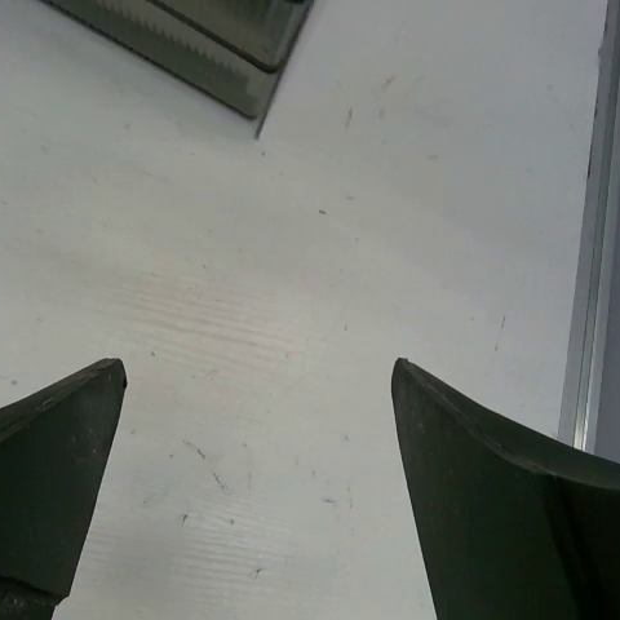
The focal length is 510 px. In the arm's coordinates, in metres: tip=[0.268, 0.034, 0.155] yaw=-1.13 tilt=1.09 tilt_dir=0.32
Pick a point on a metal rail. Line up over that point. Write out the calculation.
Metal rail: at (594, 220)
Where the gripper would land: (211, 393)
Offset right in the picture ≈ 0.280 m
Offset up in the picture ≈ 0.131 m
Picture right, in the arm's axes = (cos(yaw), sin(yaw)) = (cos(-1.13), sin(-1.13)) = (0.427, -0.904)
Picture up, in the arm's axes = (-sin(yaw), cos(yaw)) = (0.904, 0.427)
Move = offset right × picture right + offset up × picture up = 0.280 × (0.427, -0.904) + 0.131 × (0.904, 0.427) = (0.238, -0.197) m
Target = tip + move = (0.268, 0.034) + (0.238, -0.197) = (0.506, -0.163) m
Length of the move = √(0.238² + (-0.197)²) = 0.309 m
Already lined up (within 0.02 m)? 0.309 ≥ 0.02, so no
